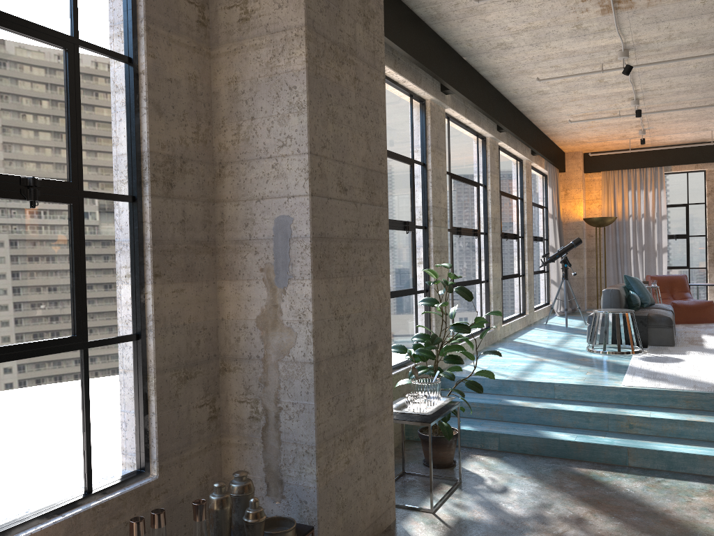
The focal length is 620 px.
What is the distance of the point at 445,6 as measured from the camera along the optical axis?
5109 millimetres

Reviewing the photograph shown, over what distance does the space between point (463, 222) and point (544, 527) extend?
4188 millimetres

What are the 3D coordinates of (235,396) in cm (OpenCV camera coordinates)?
(-62, 66, 317)

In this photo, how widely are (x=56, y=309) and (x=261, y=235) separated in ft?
3.29

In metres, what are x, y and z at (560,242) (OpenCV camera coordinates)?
(3.93, -0.49, 11.96)

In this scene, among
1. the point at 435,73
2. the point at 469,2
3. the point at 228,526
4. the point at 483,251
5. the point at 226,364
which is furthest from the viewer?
the point at 483,251

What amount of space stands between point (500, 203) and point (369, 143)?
5.65 m

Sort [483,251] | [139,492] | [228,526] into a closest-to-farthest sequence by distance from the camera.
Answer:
[228,526] < [139,492] < [483,251]

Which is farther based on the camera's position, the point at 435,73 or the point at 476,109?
the point at 476,109

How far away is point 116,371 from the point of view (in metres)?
2.71

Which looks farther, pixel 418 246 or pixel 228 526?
pixel 418 246

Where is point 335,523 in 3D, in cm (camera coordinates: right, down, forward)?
(-11, 128, 310)

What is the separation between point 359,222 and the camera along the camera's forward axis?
3399 mm

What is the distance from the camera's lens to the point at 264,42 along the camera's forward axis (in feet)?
9.97

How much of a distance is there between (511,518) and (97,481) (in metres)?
2.40

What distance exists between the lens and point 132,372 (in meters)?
2.79

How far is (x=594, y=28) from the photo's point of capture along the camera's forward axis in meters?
5.67

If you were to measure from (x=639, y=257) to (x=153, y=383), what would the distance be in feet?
37.5

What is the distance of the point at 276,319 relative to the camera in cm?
304

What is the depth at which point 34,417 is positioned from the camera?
7.72 feet

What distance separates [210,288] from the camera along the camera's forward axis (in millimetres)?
3153

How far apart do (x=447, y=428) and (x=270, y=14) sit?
313 cm

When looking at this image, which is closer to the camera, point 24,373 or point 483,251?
point 24,373
